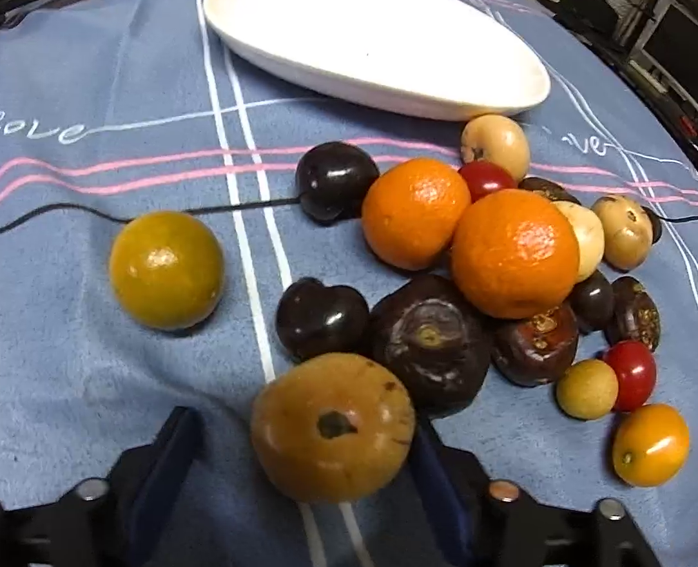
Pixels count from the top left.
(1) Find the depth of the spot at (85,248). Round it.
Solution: about 13 cm
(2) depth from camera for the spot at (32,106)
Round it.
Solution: about 17 cm
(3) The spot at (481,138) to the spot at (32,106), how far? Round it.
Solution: about 26 cm
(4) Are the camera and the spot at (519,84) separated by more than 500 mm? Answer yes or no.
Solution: no
